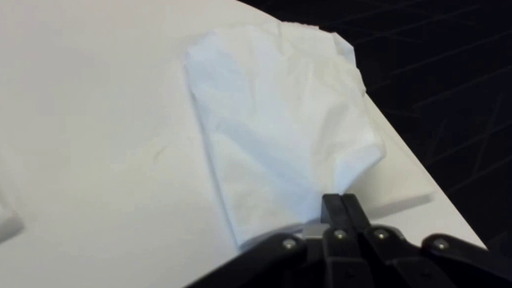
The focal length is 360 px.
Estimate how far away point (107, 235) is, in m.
0.160
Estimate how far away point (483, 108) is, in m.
1.452
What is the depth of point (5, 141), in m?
0.168
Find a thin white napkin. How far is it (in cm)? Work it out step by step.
Position in the image: (269, 116)
Edge pixels: (204, 144), (366, 94)
Size in pixels = √((366 − 204)² + (144 − 94)²) = 170 px
Actual size ≈ 8.8 cm
Depth = focal length × actual size / size in pixels = 360 × 8.8 / 170 = 18.6 cm
